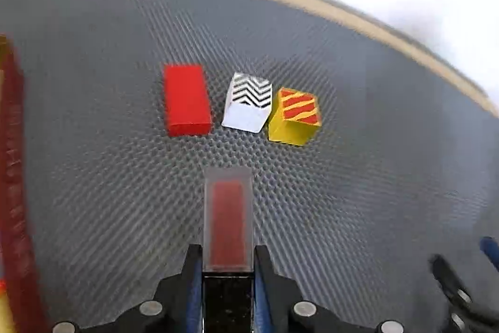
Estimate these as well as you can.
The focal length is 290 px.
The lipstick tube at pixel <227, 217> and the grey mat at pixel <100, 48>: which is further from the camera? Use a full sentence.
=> Comparing how far the lipstick tube at pixel <227, 217> and the grey mat at pixel <100, 48> are from the camera, the farther is the grey mat.
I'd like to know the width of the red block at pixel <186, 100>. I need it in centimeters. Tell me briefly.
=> The red block at pixel <186, 100> measures 3.1 centimeters across.
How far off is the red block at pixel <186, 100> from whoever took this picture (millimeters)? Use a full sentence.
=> The red block at pixel <186, 100> has a depth from the camera of 194 millimeters.
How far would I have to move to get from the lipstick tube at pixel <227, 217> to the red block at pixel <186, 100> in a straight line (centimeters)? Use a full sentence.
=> The distance from the lipstick tube at pixel <227, 217> to the red block at pixel <186, 100> is 11.0 centimeters.
